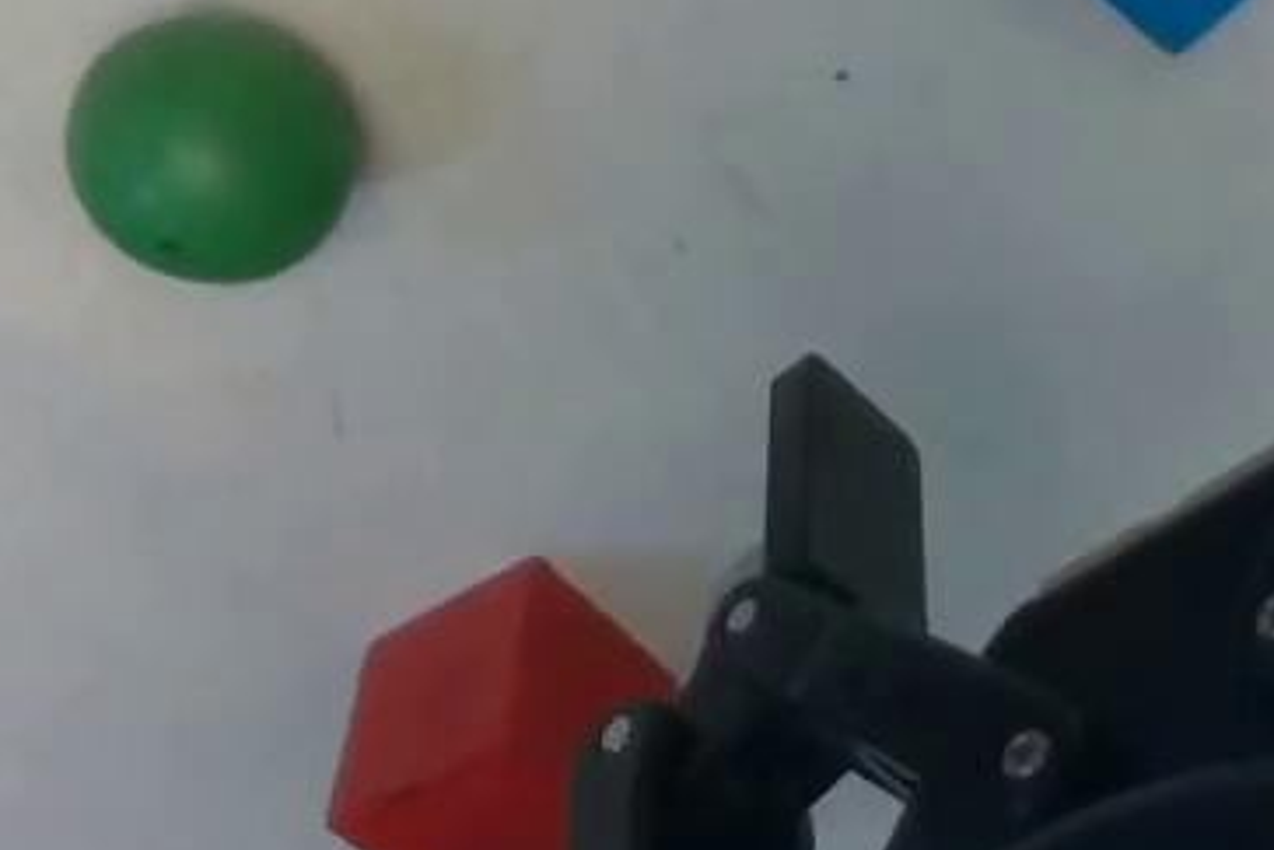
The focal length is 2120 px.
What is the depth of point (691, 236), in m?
0.391
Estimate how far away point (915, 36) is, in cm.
36.3
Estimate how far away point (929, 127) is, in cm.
37.5
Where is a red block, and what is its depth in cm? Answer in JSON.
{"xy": [484, 690], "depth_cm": 42.7}
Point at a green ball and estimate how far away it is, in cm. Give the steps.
Location: (211, 127)
Edges: (169, 274), (254, 18)
Size in the image = √((254 - 169)² + (274 - 18)²) = 270 px
Physical size ≈ 4.4 cm
Distance = focal length × physical size / size in the image = 2120 × 4.4 / 270 = 34.5 cm
